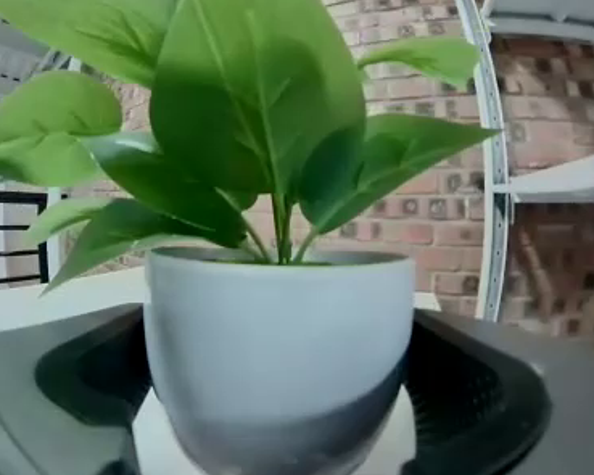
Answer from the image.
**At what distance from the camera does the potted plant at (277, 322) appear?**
0.051 m

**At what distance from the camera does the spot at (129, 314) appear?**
0.073 m

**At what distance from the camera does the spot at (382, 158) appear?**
0.073 m

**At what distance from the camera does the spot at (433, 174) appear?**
0.523 m

